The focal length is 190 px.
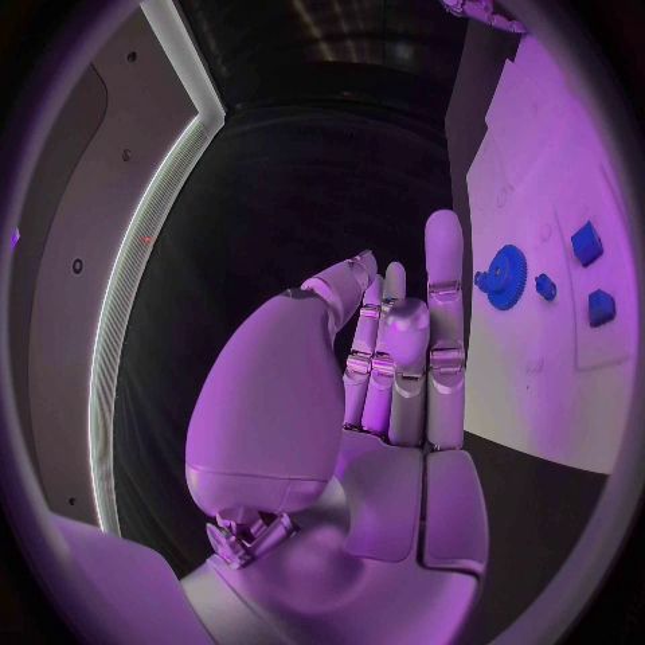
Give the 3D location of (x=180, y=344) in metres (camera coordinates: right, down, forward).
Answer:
(-0.660, 0.076, 0.682)

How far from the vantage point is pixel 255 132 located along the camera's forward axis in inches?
35.81

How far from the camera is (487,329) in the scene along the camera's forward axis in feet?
0.580

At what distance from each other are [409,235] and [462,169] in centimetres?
27.8

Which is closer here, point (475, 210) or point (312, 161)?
point (475, 210)

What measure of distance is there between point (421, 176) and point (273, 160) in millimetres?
703

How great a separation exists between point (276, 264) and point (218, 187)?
685 mm

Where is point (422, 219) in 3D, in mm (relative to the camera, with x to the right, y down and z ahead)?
(338, -290, 548)

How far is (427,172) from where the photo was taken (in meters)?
0.575

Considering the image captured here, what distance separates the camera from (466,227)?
0.825 feet

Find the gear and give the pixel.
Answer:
(505, 278)

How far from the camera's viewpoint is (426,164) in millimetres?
584

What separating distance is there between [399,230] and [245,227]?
2.041 feet

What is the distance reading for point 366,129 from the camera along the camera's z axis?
68.4 cm

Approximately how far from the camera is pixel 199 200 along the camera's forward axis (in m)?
0.883

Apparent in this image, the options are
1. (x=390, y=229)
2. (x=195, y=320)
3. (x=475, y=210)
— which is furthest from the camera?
(x=195, y=320)

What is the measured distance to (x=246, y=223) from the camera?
2.348 ft

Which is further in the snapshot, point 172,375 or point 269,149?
point 269,149
